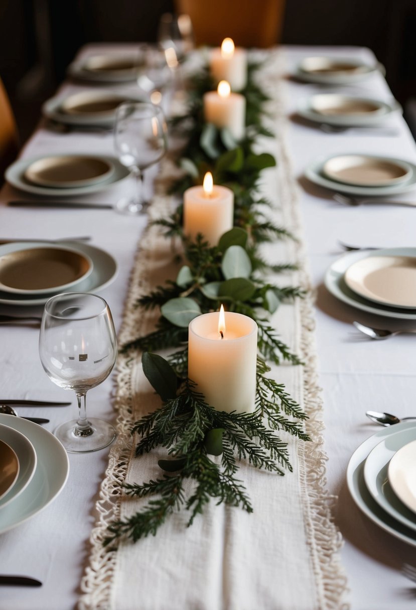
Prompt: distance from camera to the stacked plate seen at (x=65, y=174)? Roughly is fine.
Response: 2.1 m

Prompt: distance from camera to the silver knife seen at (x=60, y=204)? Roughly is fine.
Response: 2.0 m

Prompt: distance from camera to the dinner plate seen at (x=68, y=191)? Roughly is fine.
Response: 2.0 m

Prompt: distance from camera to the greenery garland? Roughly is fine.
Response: 1.6 m

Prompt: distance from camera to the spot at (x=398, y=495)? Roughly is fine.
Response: 1.2 m

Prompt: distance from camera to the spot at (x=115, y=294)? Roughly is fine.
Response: 1.7 m

